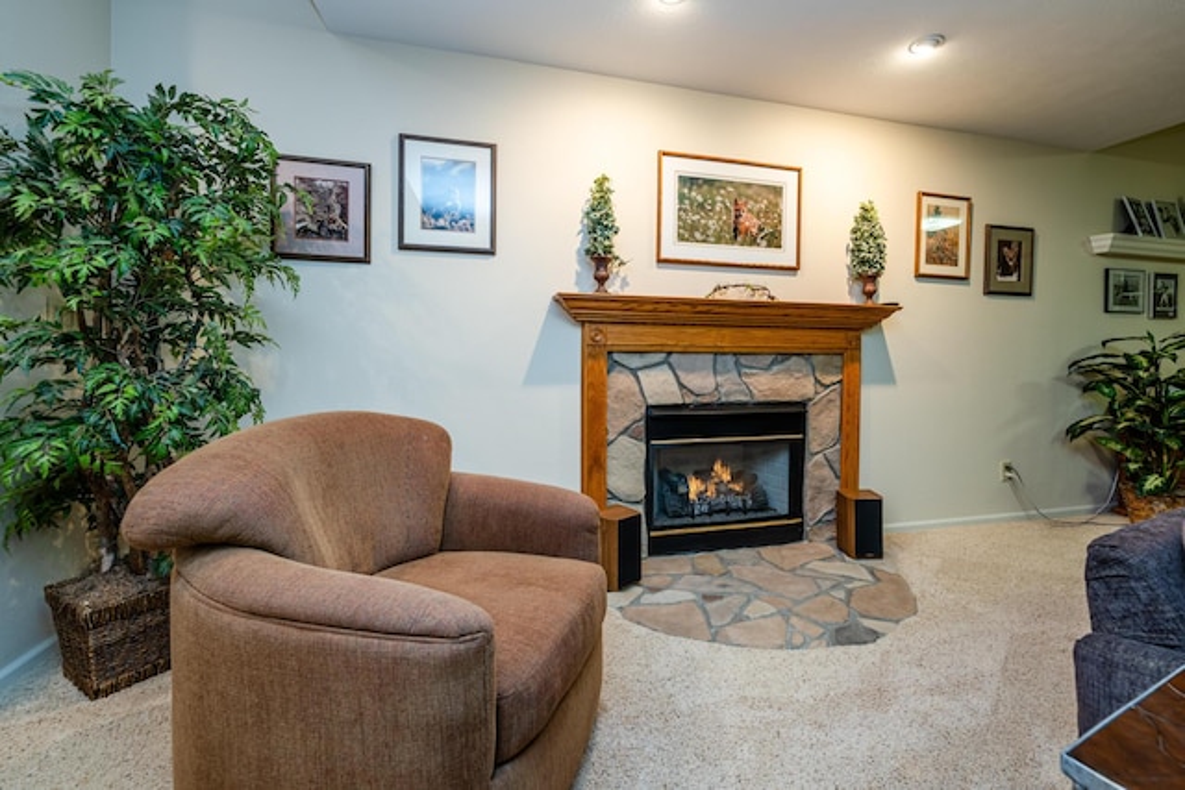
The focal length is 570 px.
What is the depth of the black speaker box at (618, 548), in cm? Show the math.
Opposite edges: (619, 503), (619, 591)
True size ≈ 39.8 cm
Apparent size = 591 - 503 = 88 px
Depth = focal length × true size / apparent size = 570 × 39.8 / 88 = 257.8 cm
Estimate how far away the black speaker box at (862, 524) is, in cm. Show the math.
Opposite edges: (859, 489), (859, 559)
True size ≈ 37.1 cm
Apparent size = 559 - 489 = 70 px
Depth = focal length × true size / apparent size = 570 × 37.1 / 70 = 302.1 cm
